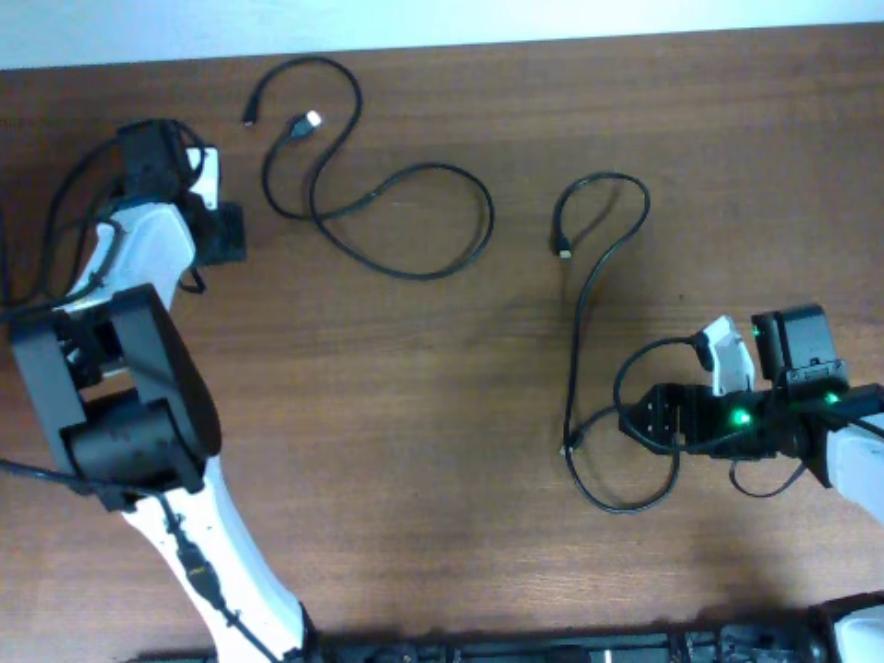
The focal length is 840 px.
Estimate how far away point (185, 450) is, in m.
0.55
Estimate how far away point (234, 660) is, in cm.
66.1
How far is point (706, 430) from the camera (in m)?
0.77
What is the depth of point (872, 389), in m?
0.65
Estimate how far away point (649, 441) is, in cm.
78.8
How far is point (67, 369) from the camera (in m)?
0.54
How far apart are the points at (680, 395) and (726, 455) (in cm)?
7.1
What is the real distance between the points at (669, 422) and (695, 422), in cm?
2.3
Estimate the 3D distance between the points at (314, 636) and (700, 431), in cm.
38.3
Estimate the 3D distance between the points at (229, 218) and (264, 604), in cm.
43.8
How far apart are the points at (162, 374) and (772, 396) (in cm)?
49.5
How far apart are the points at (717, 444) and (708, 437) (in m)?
0.01
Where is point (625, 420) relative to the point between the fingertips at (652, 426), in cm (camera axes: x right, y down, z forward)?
-3.3, -1.0, -3.9
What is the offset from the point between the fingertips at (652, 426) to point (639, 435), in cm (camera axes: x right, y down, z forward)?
-2.3, 0.1, -6.5
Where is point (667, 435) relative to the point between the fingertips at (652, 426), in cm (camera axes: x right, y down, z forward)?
-0.1, -0.2, -9.4
